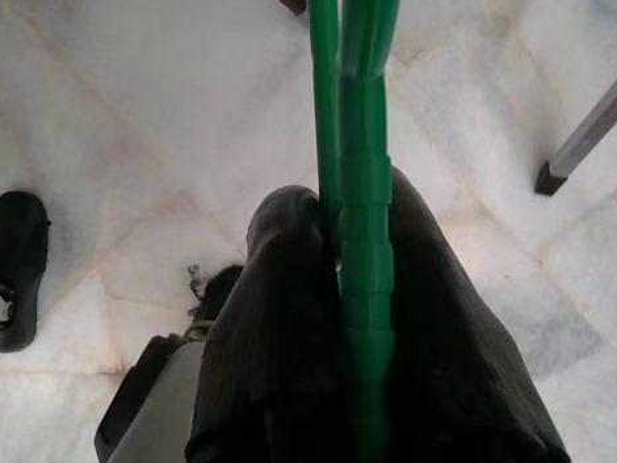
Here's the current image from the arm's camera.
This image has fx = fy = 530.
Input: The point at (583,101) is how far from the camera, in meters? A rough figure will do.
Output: 0.65
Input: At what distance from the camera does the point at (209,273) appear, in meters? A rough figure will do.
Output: 0.63
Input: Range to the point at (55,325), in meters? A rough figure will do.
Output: 0.62
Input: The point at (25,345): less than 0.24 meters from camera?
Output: no
